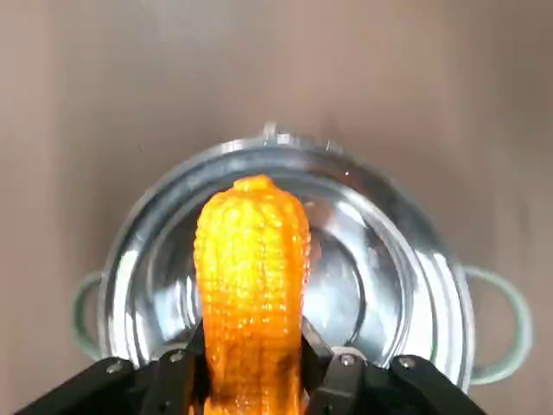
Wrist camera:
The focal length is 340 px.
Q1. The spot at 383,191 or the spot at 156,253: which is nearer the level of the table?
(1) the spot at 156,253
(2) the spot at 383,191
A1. 2

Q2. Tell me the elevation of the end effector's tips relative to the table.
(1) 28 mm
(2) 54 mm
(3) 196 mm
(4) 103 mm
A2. 3

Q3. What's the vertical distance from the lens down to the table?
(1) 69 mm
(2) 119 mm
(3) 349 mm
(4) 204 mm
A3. 3

